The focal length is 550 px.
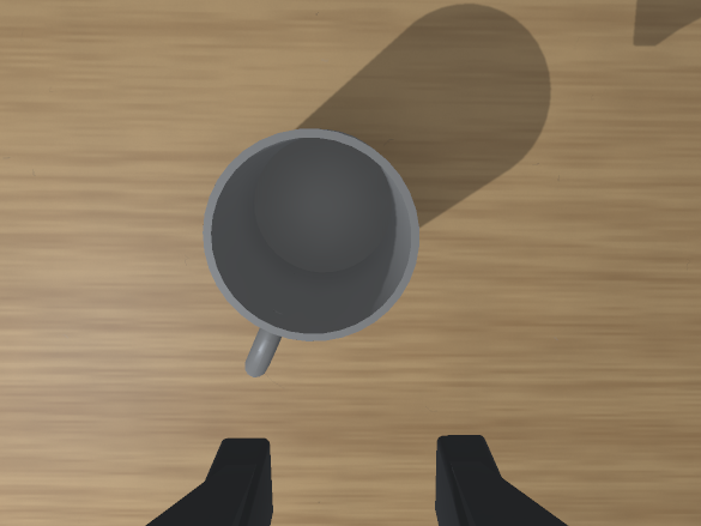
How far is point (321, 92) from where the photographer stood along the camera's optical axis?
283mm

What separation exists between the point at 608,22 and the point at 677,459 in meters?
0.256

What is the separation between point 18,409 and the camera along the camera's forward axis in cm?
32.4

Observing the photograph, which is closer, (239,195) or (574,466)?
(239,195)

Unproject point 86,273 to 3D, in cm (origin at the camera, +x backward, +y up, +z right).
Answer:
(-30.5, -0.6, -14.4)

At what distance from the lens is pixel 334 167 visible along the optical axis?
288 mm

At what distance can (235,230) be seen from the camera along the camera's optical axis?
243 millimetres

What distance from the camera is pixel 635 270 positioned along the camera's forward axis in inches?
12.03

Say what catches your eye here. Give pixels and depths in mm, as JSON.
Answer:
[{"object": "mug", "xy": [309, 237], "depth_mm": 297}]

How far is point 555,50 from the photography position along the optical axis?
0.914ft

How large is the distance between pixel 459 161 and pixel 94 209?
7.72 inches

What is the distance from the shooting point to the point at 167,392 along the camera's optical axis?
32.2 cm

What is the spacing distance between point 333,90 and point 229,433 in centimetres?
20.4

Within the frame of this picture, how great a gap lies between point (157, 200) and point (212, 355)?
91 mm

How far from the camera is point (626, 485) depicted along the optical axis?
0.337 metres

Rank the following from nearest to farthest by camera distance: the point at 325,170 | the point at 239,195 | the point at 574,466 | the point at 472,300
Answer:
1. the point at 239,195
2. the point at 325,170
3. the point at 472,300
4. the point at 574,466

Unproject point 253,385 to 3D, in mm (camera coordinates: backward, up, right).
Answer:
(-321, -71, -56)

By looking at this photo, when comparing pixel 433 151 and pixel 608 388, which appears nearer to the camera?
pixel 433 151
